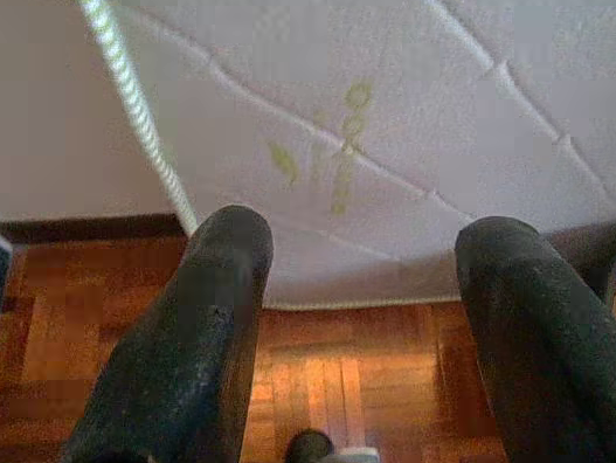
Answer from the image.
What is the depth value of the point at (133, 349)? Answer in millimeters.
63 mm

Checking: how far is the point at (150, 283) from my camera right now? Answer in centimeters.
71.7 cm

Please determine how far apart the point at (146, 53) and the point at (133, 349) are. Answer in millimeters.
191 mm

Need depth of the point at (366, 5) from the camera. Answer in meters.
0.194 m

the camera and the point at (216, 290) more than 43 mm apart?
yep

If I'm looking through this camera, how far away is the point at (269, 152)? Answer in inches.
11.8 in

